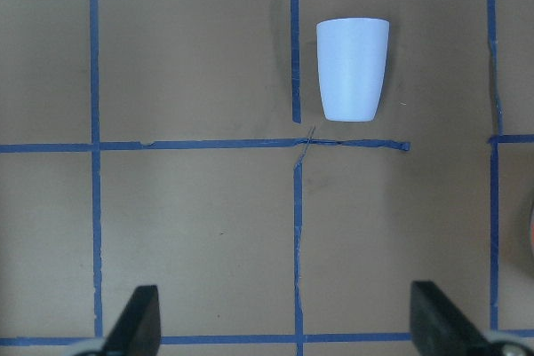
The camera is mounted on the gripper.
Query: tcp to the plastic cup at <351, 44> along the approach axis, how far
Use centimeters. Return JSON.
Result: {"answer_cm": 28.7}
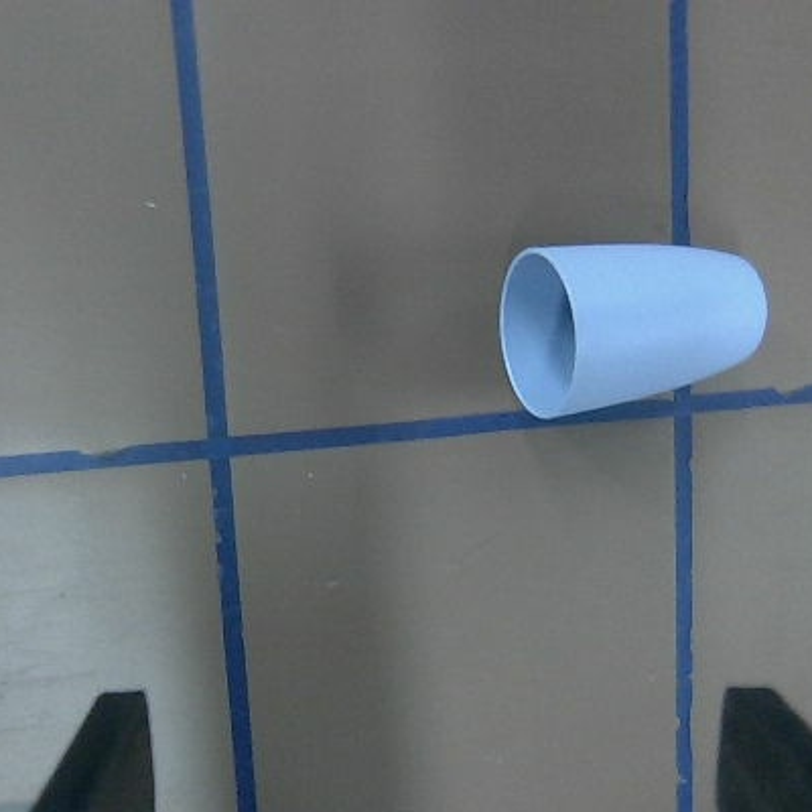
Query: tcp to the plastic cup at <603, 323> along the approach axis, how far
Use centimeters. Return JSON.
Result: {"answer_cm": 26.6}
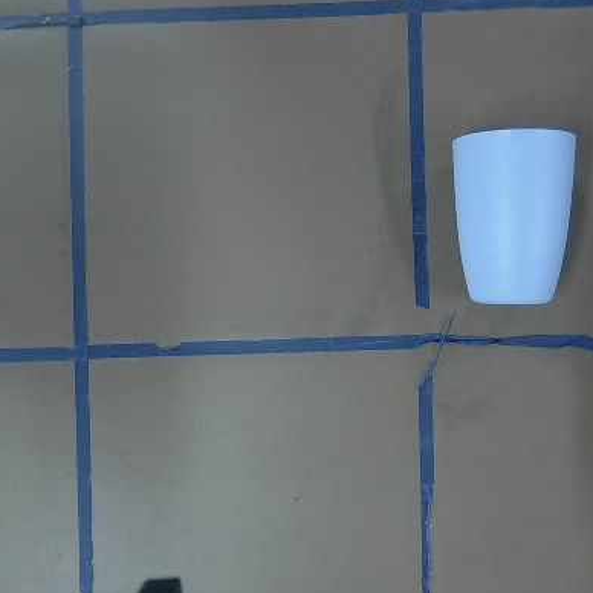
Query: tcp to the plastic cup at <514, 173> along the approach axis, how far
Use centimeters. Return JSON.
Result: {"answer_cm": 29.2}
